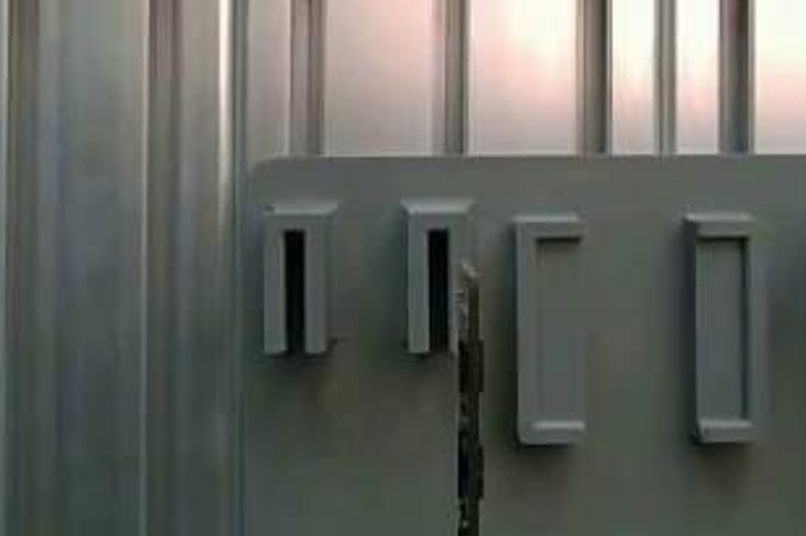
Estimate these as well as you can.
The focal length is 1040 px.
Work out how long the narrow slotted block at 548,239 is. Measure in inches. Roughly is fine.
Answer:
The overall length of the narrow slotted block at 548,239 works out to 2 in.
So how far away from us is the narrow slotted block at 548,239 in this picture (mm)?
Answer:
In camera coordinates, the narrow slotted block at 548,239 has a depth of 271 mm.
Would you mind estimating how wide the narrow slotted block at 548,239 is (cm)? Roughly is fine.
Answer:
The estimated width of the narrow slotted block at 548,239 is 2 cm.
